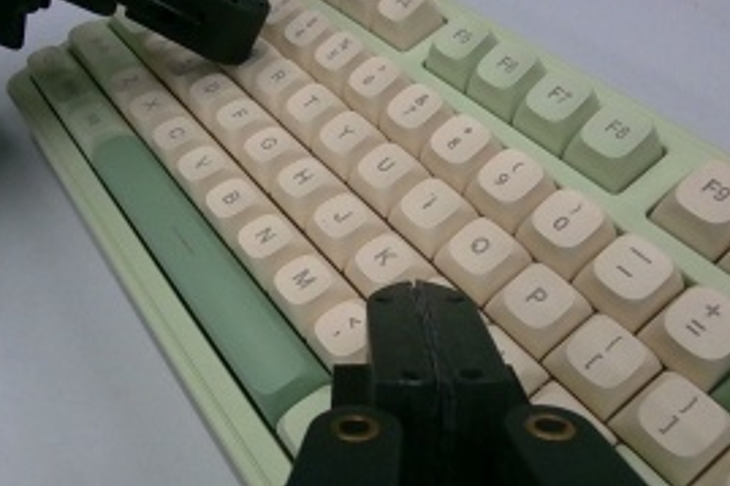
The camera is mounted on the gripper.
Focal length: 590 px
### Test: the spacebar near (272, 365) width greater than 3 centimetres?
no

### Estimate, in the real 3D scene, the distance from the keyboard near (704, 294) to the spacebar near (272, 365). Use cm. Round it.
10 centimetres

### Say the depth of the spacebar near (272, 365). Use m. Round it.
0.14 metres

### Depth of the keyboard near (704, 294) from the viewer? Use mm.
123 millimetres

